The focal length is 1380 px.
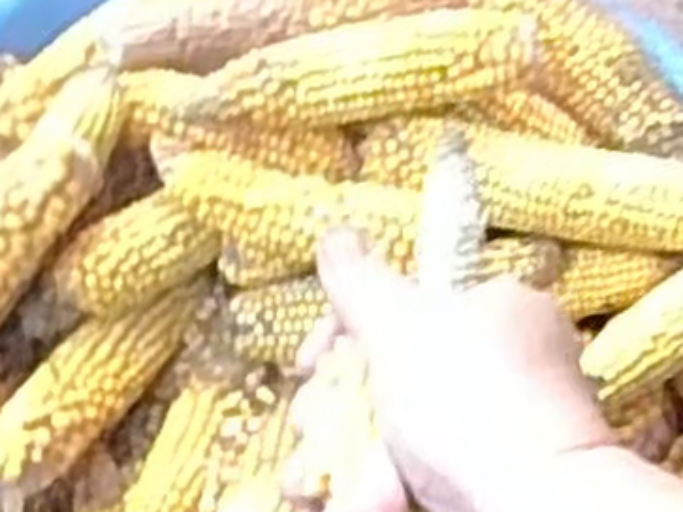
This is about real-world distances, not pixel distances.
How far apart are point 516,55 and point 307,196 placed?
111 millimetres

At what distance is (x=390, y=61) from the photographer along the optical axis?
1.983 ft

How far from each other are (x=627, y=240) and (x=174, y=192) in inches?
8.10

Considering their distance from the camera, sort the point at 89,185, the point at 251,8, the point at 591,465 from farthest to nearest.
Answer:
the point at 251,8
the point at 89,185
the point at 591,465

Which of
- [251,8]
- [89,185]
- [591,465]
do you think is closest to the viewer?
[591,465]

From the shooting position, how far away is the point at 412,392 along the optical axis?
37.8cm

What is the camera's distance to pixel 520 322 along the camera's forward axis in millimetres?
386

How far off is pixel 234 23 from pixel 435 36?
10.2 centimetres

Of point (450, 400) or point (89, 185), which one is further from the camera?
point (89, 185)

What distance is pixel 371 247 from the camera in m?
0.412

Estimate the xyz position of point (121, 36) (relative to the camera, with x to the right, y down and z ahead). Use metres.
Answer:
(-0.102, -0.101, 0.647)

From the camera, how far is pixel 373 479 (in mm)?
365

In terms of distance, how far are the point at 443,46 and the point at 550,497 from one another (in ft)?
0.993

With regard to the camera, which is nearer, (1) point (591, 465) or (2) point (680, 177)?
(1) point (591, 465)

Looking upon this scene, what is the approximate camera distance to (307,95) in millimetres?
605

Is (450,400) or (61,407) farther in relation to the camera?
(61,407)

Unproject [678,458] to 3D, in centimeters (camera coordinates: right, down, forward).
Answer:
(15.6, 9.3, 63.7)

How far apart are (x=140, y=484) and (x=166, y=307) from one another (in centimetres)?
8.6

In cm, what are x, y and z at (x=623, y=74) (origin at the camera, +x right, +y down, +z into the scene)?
(13.2, -8.5, 65.9)

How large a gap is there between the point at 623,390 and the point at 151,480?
21.5cm

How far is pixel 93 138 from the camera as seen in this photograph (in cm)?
60.5

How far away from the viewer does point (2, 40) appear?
686 millimetres

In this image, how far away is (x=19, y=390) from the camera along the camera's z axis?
605 mm
